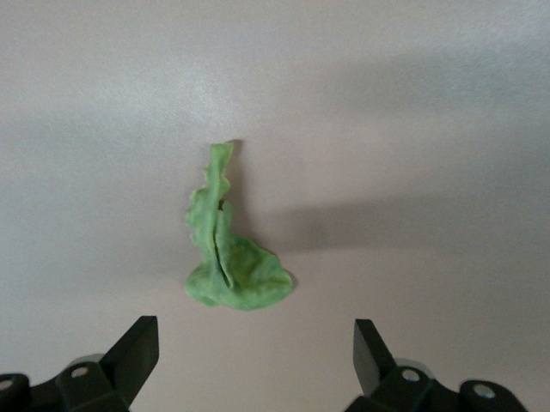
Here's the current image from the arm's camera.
offset from gripper axis to the green lettuce at (229,262) = left 2.3 cm, then up 2.0 cm
fingertip advance needed to reach the green lettuce at (229,262) = 7.0 cm
